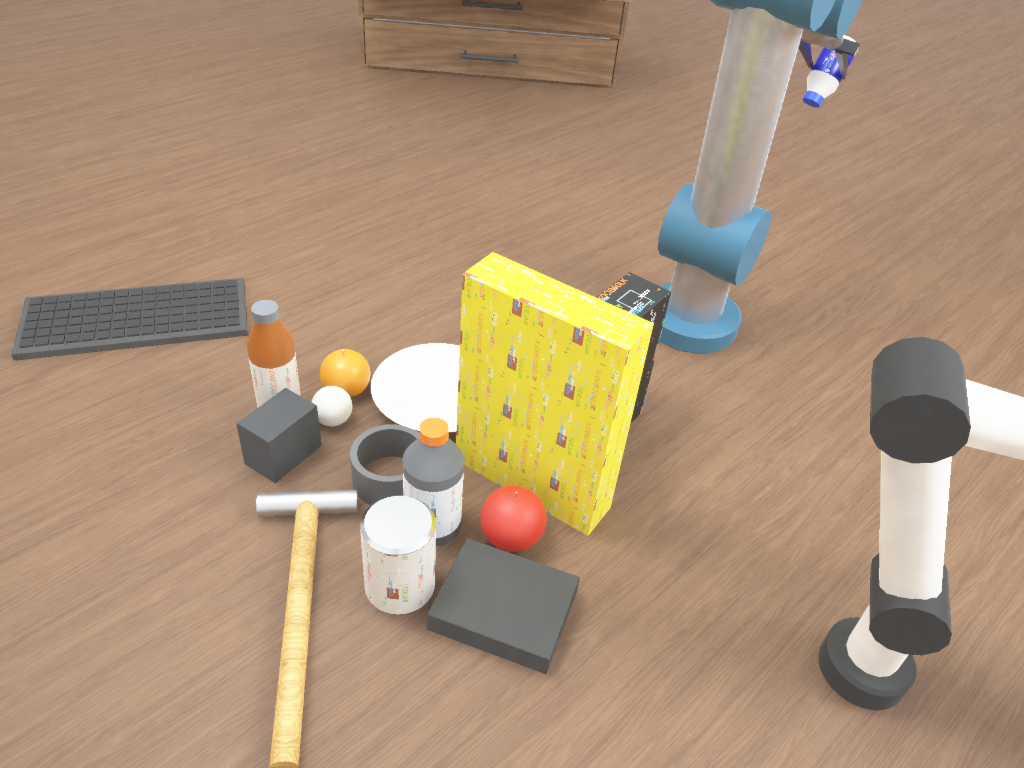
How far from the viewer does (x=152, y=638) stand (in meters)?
0.825

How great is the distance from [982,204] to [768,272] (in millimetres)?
583

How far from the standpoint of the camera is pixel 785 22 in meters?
0.927

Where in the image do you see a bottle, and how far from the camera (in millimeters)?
(436,476), 860 millimeters

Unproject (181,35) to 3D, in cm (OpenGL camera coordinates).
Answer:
(-79.9, 84.2, -200.9)

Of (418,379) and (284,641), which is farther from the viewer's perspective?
(418,379)

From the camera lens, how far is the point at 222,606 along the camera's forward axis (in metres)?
0.857

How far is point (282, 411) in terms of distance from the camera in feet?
3.200

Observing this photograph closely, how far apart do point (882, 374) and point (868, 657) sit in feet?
1.065

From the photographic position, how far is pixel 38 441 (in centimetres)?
100.7

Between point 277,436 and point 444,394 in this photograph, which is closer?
point 277,436

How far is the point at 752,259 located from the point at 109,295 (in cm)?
92.4

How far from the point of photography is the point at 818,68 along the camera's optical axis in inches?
52.00

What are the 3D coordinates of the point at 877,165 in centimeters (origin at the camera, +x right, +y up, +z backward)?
(77.1, 46.1, -175.2)

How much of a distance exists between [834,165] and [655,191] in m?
0.432

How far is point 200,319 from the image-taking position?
1.177m

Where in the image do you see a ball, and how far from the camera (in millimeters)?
[332,405], 1028 millimeters

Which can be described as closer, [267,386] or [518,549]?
[518,549]

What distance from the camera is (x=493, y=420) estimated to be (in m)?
0.947
